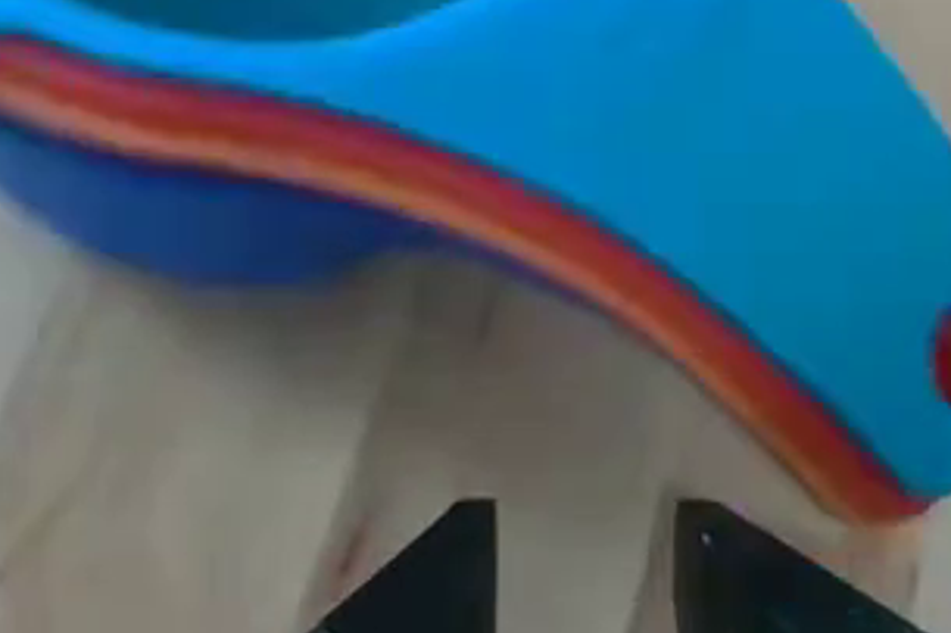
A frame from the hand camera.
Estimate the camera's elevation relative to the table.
The camera is at 13.9cm.
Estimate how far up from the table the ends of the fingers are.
The tips are 3.3cm up.
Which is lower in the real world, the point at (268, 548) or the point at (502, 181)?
It's the point at (268, 548).
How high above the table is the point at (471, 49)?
It's 7.1cm up.
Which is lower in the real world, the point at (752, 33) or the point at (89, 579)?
The point at (89, 579) is lower.
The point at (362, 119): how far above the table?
Its height is 7.0cm.
